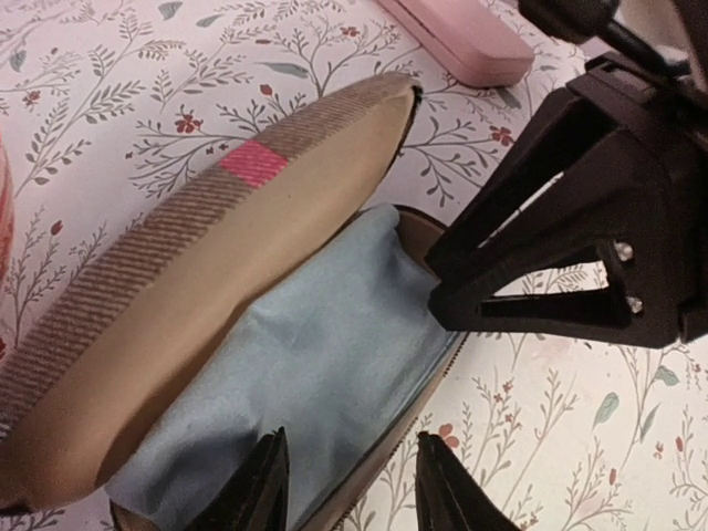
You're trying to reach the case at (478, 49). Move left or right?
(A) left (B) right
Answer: B
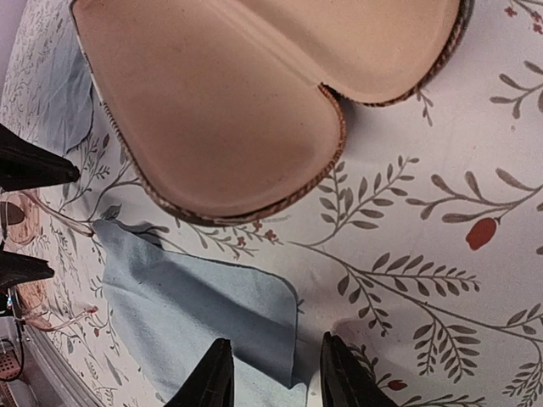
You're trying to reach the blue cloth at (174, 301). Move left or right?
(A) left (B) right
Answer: A
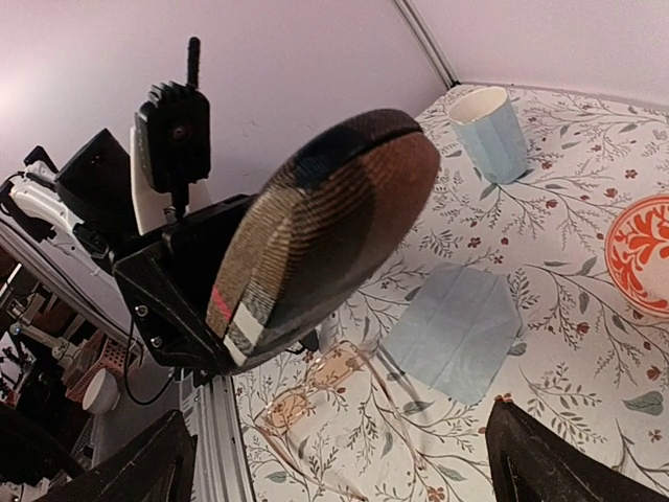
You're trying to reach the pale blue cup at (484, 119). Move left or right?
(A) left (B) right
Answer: B
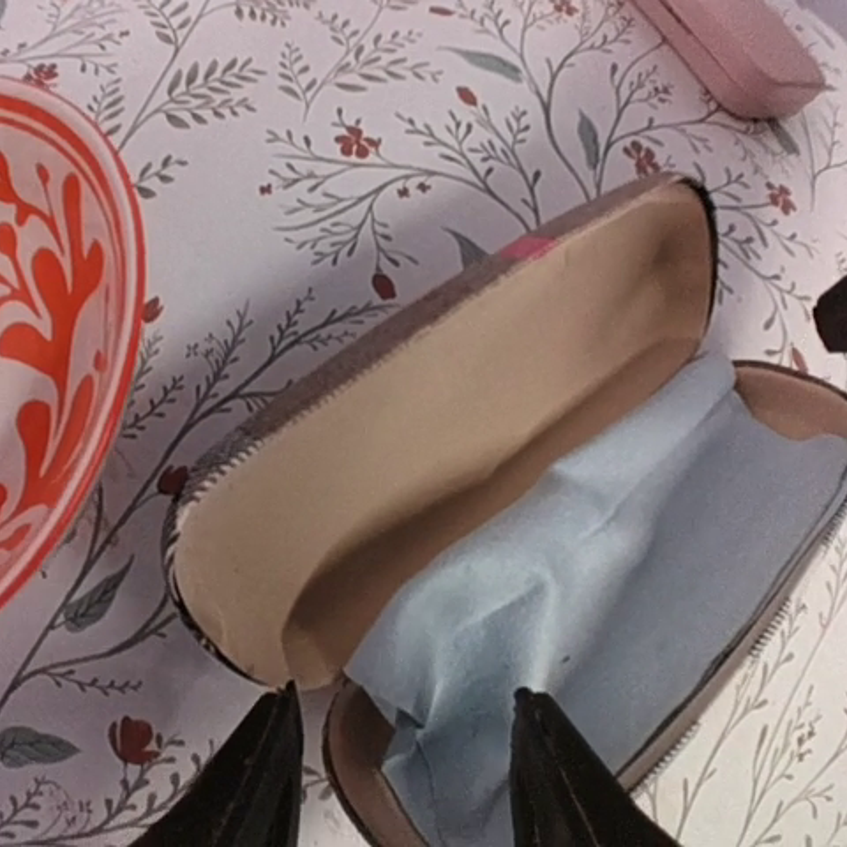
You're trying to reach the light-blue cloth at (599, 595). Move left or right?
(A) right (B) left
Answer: A
